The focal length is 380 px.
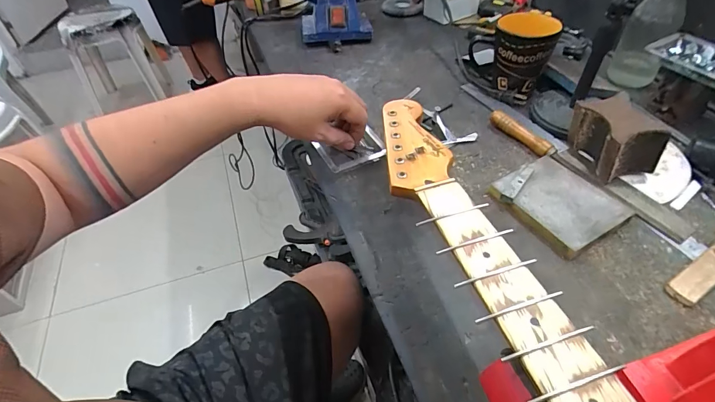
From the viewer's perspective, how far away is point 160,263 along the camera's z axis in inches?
58.74

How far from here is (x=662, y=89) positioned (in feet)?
1.781

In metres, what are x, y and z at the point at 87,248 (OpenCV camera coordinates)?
(-1.063, 0.188, 1.497)

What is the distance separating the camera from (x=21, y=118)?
1.346 meters

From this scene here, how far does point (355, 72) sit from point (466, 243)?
461mm

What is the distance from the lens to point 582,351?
0.243 meters

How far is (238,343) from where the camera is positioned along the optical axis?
1.706 feet

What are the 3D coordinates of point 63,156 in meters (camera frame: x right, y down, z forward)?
(-0.298, -0.045, 0.387)

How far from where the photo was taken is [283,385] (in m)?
0.496

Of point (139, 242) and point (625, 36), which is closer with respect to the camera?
point (625, 36)

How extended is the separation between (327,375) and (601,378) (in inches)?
14.76

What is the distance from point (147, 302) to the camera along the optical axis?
125.9cm

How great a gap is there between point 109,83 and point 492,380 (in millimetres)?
2637

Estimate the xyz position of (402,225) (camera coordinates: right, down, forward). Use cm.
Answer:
(5.2, 2.9, 43.8)

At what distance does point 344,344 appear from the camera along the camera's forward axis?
61.7 centimetres

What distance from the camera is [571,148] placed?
504 millimetres

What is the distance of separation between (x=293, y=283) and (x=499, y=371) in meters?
0.426

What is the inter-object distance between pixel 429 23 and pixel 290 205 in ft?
2.820

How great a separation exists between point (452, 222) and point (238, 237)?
50.68 inches

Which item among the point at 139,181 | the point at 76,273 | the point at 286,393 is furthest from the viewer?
the point at 76,273

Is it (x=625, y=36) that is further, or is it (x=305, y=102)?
(x=625, y=36)

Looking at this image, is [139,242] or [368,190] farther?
[139,242]

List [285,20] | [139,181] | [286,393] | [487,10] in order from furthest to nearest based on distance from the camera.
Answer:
1. [285,20]
2. [487,10]
3. [286,393]
4. [139,181]
